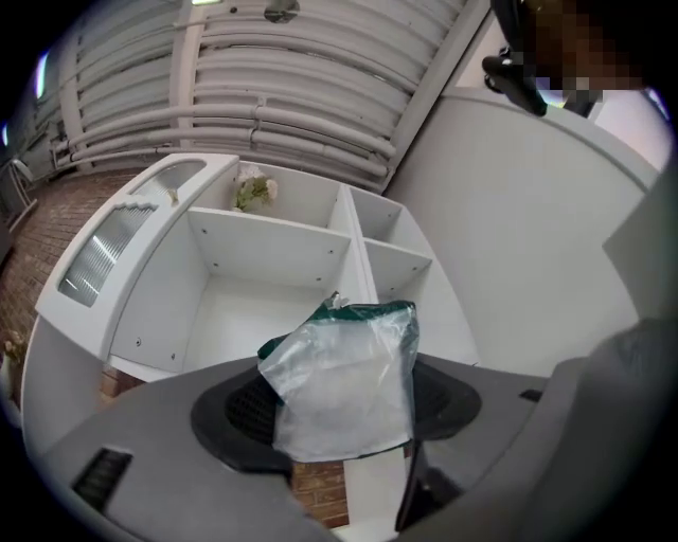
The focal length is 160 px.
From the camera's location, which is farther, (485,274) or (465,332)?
(485,274)

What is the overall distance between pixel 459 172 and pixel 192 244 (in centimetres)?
125.5

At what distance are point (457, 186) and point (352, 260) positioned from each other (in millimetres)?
877

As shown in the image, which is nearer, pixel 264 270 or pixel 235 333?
pixel 235 333

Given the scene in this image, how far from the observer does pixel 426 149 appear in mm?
966

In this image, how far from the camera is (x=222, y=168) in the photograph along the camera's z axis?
1.281 feet

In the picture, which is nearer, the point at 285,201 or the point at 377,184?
the point at 285,201

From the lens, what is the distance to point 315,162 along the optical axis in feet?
3.49

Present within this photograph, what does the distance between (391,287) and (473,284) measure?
1.383 feet

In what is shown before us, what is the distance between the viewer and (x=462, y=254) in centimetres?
69.2

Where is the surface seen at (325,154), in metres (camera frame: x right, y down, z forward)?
(-0.097, -0.825, 0.977)

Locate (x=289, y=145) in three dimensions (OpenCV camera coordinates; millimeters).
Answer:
(-341, -862, 905)

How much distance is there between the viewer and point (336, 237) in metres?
0.39

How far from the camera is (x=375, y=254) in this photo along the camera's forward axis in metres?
0.45

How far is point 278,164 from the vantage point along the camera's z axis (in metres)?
1.04

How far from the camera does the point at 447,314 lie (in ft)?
1.33

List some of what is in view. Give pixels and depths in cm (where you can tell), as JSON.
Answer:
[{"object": "pack", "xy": [344, 381]}, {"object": "small plant", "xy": [254, 191], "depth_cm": 47.5}]

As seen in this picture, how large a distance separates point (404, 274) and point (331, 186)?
0.44 metres
